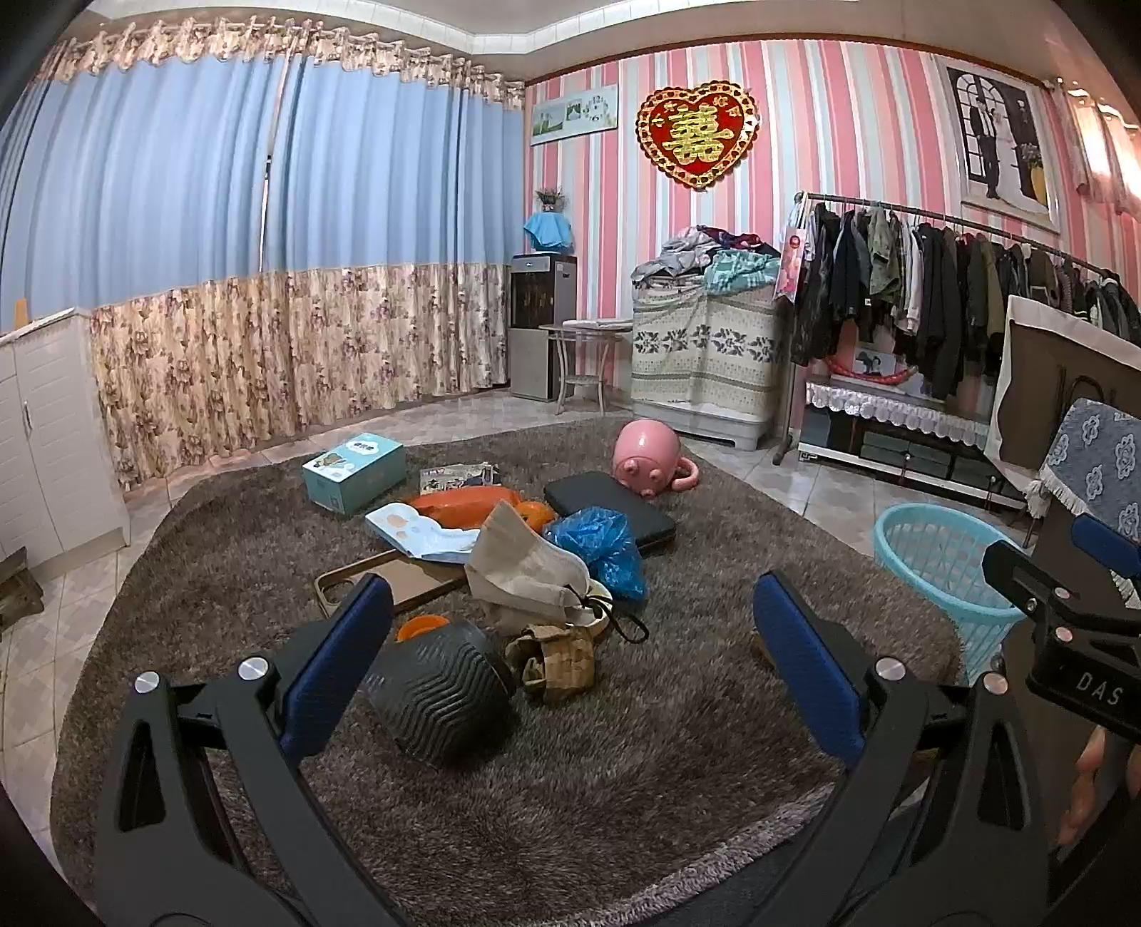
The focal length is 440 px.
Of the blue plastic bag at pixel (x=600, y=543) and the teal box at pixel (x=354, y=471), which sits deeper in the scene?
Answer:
The teal box.
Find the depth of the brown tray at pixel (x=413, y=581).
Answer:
34.0 cm.
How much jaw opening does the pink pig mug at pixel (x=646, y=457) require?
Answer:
8.6 cm.
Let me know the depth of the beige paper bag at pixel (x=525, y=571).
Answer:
27.0 cm.
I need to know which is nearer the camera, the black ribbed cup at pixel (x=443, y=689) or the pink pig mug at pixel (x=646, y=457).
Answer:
The black ribbed cup.
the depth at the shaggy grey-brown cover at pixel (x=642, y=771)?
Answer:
18.4 cm.
